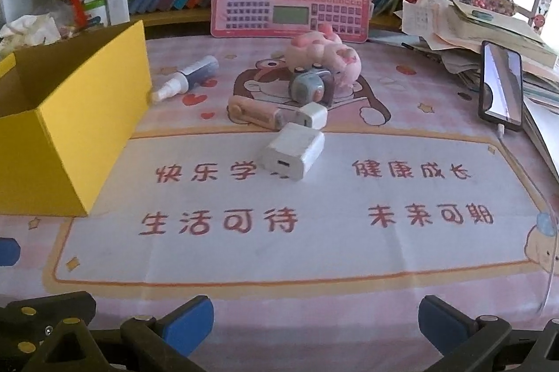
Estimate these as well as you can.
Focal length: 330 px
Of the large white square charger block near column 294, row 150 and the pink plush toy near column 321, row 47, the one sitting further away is the pink plush toy.
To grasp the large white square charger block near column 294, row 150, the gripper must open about 4.4 cm.
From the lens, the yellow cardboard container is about 19.0 cm away.
